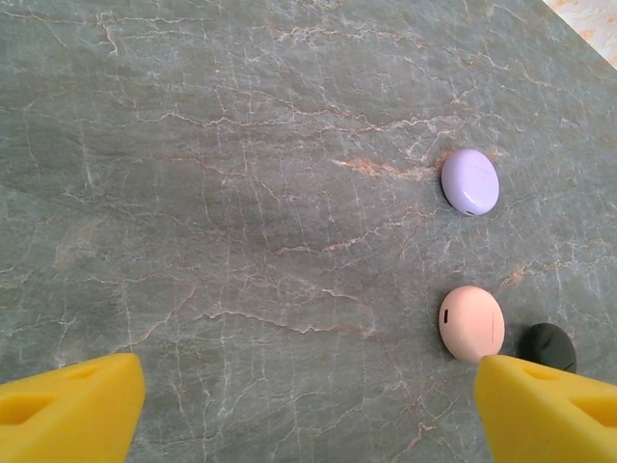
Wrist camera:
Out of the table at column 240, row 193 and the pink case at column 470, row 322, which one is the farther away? I'd go with the pink case.
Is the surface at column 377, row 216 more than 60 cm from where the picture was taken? No.
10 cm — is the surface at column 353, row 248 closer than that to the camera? No.
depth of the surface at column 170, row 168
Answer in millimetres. Roughly 181 mm.
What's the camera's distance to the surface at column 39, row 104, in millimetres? I'd estimate 159 mm.
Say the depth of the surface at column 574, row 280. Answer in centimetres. I'd estimate 34.5 cm.
